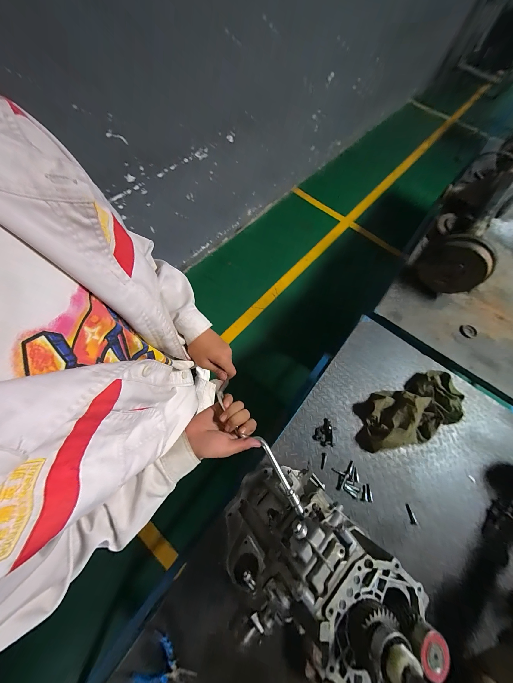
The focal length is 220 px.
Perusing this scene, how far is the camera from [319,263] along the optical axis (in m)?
1.86

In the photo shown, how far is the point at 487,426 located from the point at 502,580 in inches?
18.31

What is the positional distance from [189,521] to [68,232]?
171.4 centimetres

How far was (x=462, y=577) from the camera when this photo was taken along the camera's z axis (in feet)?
2.31

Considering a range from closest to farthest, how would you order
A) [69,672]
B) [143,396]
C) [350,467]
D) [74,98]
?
[143,396] → [350,467] → [74,98] → [69,672]

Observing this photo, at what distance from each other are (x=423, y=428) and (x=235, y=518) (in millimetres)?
705

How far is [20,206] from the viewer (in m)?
0.17

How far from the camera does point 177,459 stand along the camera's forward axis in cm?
37.5

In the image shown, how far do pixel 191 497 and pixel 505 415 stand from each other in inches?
68.99

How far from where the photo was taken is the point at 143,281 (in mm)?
301

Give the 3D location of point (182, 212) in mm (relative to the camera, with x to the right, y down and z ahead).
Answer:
(-488, -847, 1454)

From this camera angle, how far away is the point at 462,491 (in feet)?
2.51

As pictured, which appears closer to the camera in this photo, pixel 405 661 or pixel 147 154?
pixel 405 661

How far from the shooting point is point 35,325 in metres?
0.18

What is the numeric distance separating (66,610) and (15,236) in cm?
194.4

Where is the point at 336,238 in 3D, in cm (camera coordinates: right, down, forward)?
(72.6, -93.9, 200.6)

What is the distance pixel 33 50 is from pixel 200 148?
2.207 ft

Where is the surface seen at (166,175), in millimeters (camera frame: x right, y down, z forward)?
(-498, -921, 1221)

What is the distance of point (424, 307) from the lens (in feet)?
3.42

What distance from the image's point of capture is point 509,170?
1.17m

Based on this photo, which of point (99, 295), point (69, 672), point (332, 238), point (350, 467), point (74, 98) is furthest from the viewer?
point (332, 238)

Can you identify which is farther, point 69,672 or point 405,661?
point 69,672

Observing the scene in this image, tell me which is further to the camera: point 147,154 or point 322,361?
point 322,361
